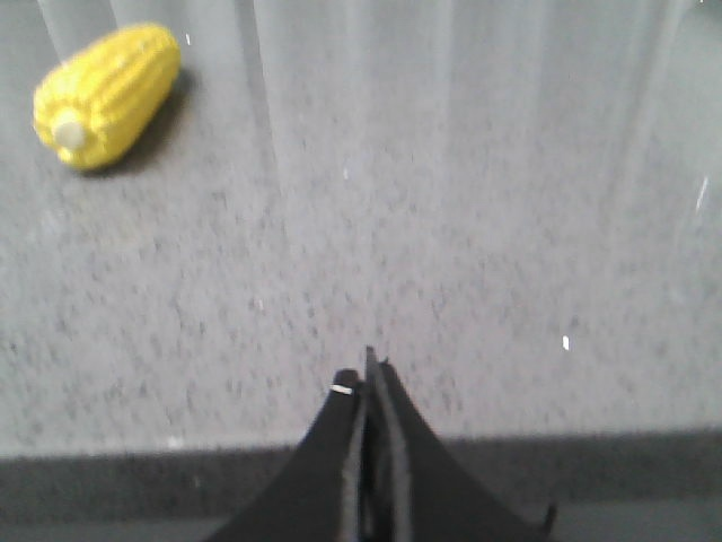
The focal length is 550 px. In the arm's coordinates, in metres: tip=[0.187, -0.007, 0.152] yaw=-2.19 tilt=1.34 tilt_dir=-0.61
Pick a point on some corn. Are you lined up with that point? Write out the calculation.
Corn: at (96, 102)
Going straight down, the gripper lands at: (384, 535)
Offset right in the image ≈ -0.133 m
Offset up in the image ≈ 0.199 m
Image right, in the arm's axes = (cos(yaw), sin(yaw)) = (cos(-2.19), sin(-2.19)) = (-0.580, -0.814)
Image up, in the arm's axes = (-sin(yaw), cos(yaw)) = (0.814, -0.580)
Move = offset right · image right + offset up · image up = -0.133 · (-0.580, -0.814) + 0.199 · (0.814, -0.580) = (0.239, -0.007) m
Goal = tip + move = (0.187, -0.007) + (0.239, -0.007) = (0.426, -0.014) m
Length of the move = √(0.239² + (-0.007)²) = 0.239 m
Lined up (within 0.02 m)? 0.239 ≥ 0.02, so no
